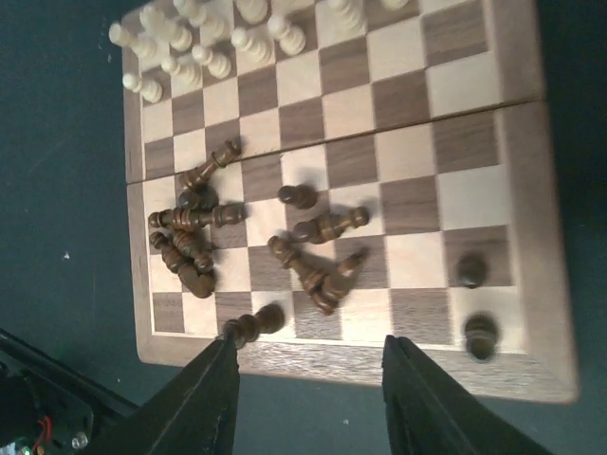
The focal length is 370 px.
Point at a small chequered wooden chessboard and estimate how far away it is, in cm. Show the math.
Location: (332, 118)
Endpoints: (344, 36), (354, 382)
Span in pixels = √((354 - 344)² + (382 - 36)²) = 346 px
Actual span ≈ 20.4 cm
Distance from the camera = focal length · actual span / span in pixels = 370 · 20.4 / 346 = 21.8 cm
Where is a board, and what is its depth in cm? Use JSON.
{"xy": [453, 187], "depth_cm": 19.1}
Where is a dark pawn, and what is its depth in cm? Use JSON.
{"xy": [300, 196], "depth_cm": 21.1}
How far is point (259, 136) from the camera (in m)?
0.24
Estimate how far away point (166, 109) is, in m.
0.28
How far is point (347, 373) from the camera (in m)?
0.22
